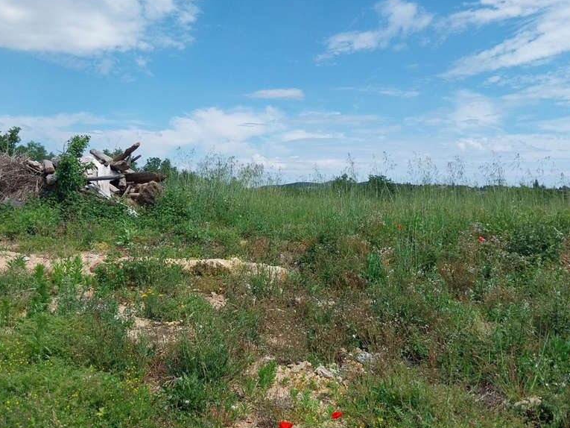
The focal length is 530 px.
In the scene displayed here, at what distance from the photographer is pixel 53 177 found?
417 inches

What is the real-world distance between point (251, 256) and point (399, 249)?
7.30ft

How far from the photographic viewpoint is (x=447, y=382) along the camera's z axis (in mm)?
4115

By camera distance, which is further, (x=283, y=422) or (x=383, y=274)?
(x=383, y=274)

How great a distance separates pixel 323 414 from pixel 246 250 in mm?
4579

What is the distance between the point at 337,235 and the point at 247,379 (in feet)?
13.2

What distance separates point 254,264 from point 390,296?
7.44ft

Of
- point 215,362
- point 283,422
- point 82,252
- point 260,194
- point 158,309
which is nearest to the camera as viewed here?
point 283,422

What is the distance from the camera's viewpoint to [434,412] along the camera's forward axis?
3471mm

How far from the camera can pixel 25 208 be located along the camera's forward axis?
400 inches

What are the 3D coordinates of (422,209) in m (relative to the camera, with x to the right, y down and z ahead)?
(2.24, -0.08, 8.69)

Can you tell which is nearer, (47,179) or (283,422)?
(283,422)

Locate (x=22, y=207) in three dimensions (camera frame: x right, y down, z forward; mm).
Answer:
(-5028, -120, 10253)

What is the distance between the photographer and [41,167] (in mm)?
11082

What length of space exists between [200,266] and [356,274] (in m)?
1.97

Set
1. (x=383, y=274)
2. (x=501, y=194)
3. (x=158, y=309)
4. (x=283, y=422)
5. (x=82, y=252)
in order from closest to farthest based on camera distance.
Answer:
(x=283, y=422) < (x=158, y=309) < (x=383, y=274) < (x=82, y=252) < (x=501, y=194)

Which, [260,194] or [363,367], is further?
[260,194]

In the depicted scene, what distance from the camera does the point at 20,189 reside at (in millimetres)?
10813

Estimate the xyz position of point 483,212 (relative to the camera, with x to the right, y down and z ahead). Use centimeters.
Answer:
(316, -3, 853)

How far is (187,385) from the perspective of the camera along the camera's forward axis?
3721 millimetres

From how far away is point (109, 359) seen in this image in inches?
162

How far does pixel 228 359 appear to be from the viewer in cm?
417

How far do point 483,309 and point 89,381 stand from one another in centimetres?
377
